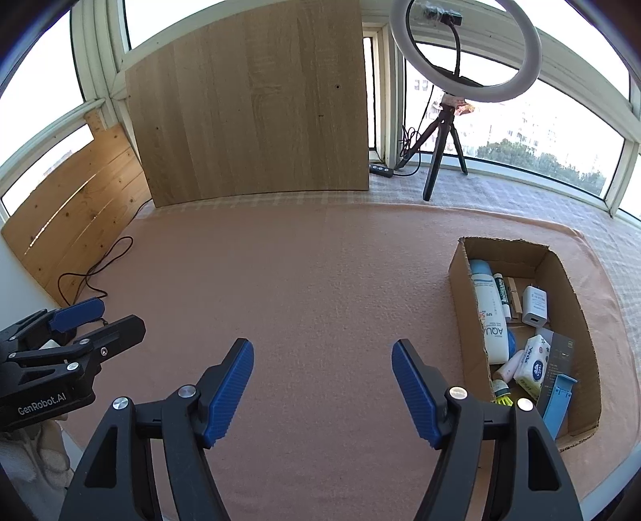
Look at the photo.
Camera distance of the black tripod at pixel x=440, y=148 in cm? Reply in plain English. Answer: The black tripod at pixel x=440, y=148 sits about 38.5 centimeters away.
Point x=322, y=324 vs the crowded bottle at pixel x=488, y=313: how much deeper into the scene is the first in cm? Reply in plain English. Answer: About 6.6 centimeters.
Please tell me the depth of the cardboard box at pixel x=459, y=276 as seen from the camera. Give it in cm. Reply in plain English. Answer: Looks like 26.7 centimeters.
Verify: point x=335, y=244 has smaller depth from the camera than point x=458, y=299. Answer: No.
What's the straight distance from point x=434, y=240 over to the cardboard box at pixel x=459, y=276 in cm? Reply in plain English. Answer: approx 10.8 centimeters
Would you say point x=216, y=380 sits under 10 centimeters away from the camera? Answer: Yes.
